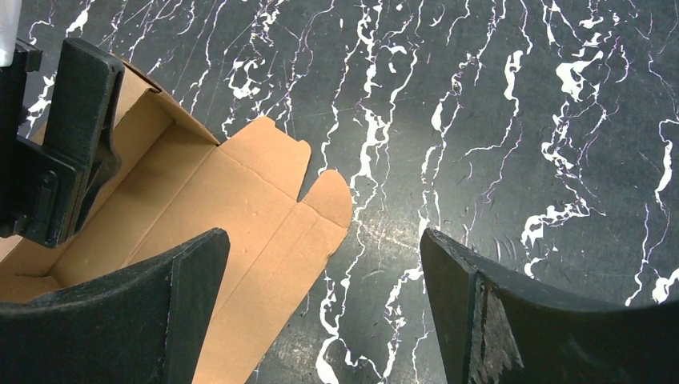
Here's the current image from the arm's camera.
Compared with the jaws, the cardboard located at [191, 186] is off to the left.
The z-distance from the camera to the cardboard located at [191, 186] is 306 millimeters.
